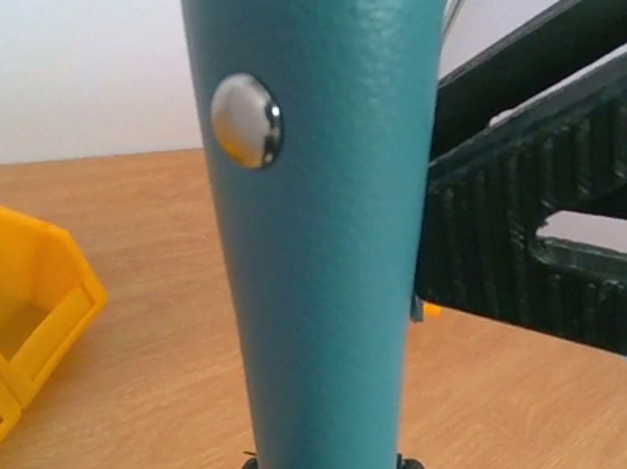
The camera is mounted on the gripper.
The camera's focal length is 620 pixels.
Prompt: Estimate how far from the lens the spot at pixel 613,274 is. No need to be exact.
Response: About 7cm from the camera.

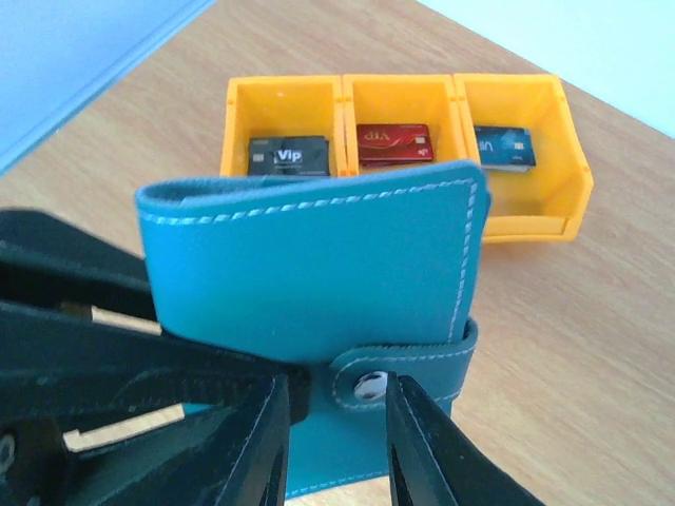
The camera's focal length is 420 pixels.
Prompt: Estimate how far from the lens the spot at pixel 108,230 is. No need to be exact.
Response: About 45cm from the camera.

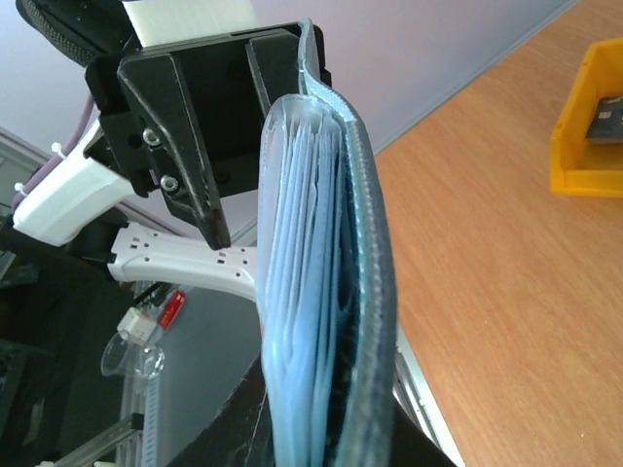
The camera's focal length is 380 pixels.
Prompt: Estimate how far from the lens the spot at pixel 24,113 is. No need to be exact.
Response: About 58cm from the camera.

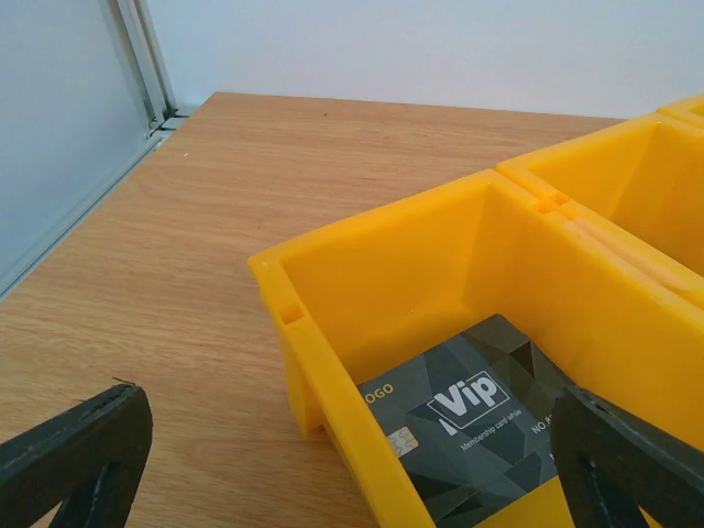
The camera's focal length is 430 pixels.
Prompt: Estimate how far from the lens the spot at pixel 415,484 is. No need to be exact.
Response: About 14cm from the camera.

